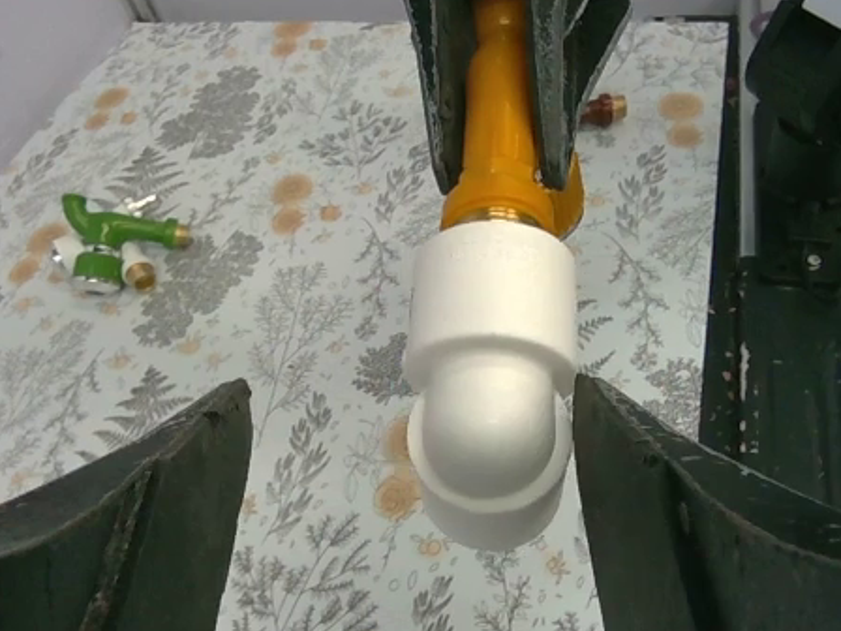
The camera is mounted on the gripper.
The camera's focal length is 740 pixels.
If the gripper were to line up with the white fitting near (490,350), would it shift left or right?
right
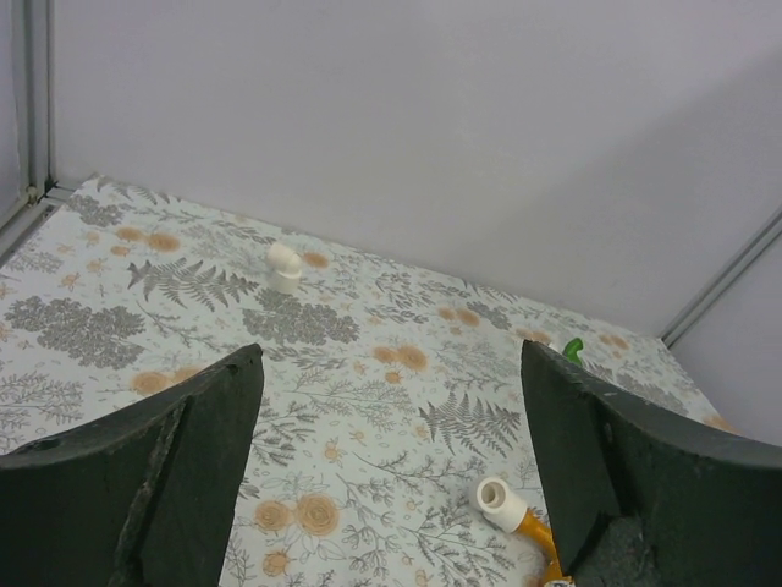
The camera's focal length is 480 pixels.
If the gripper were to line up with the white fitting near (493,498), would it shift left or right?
right
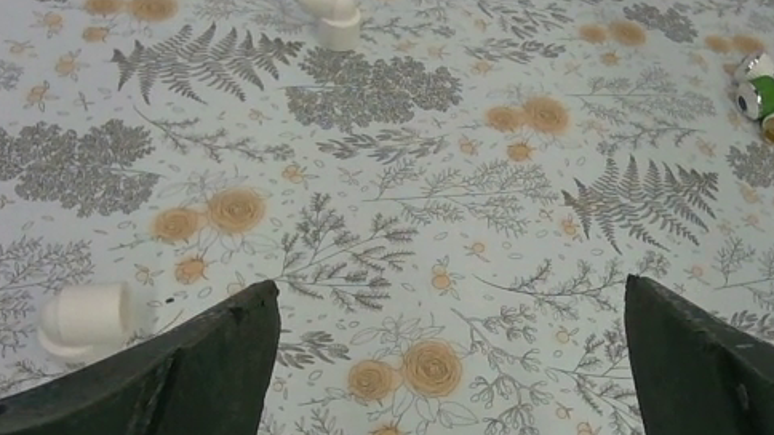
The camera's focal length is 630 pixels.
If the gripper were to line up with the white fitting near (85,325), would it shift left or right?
left
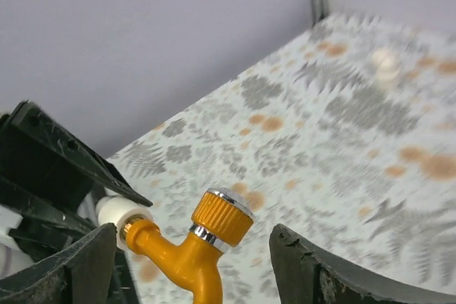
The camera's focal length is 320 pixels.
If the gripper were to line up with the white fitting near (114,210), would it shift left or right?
left
